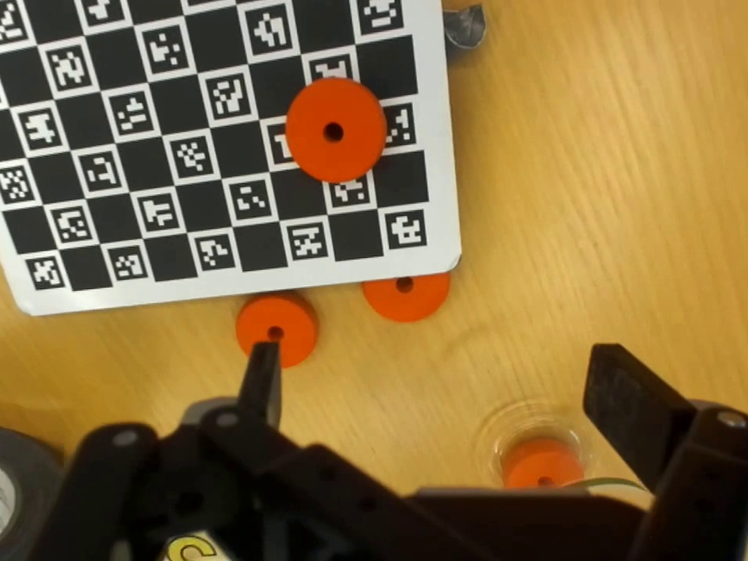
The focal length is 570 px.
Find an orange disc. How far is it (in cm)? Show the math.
Position in the image: (337, 125)
Endpoints: (327, 180), (345, 79)
Size in pixels = √((345 − 327)² + (180 − 79)²) = 103 px
Physical size ≈ 3.6 cm
Distance = focal length × physical size ÷ size in pixels = 570 × 3.6 ÷ 103 = 19.9 cm
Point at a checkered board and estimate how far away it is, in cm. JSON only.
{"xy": [116, 98], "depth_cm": 22.3}
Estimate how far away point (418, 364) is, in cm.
26.9
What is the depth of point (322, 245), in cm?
23.3
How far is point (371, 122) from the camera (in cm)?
20.4
